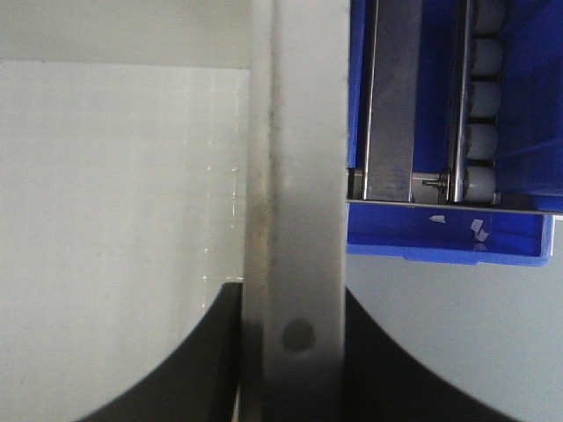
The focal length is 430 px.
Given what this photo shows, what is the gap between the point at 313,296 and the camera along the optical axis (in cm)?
7.5

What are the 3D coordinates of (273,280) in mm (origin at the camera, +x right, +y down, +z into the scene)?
(-1, 15, 76)

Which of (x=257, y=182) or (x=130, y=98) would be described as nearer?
(x=257, y=182)

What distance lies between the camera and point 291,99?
81 mm

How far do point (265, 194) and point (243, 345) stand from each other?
31mm

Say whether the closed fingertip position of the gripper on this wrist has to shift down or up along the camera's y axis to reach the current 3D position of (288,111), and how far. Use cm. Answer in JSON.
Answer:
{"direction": "up", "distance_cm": 4.6}

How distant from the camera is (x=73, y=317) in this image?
0.908ft

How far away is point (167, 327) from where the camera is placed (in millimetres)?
272

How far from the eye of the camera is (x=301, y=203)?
0.079 meters

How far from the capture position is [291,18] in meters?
0.081

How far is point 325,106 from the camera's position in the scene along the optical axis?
0.266 ft

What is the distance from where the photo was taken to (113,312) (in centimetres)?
27.6

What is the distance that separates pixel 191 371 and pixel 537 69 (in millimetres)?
319

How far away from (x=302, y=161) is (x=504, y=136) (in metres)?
0.312

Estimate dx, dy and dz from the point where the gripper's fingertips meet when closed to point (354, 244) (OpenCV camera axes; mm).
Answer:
(119, 49, 582)

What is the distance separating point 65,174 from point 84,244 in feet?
0.155

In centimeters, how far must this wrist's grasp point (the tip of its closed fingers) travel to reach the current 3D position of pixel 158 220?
17.6

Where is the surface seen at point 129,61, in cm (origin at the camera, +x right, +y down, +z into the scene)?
(-9.7, -8.6, 27.8)

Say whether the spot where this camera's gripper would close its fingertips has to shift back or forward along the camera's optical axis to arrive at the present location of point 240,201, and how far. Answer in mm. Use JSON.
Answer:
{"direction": "forward", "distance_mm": 157}

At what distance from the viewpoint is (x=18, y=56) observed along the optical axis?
27.9 cm

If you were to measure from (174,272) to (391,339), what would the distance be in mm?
212

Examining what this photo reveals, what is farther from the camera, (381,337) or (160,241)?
(160,241)

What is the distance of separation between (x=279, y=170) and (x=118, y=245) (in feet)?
0.740

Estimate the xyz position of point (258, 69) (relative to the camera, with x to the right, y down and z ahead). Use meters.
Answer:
(-0.004, -0.024, 0.082)

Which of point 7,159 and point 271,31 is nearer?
point 271,31
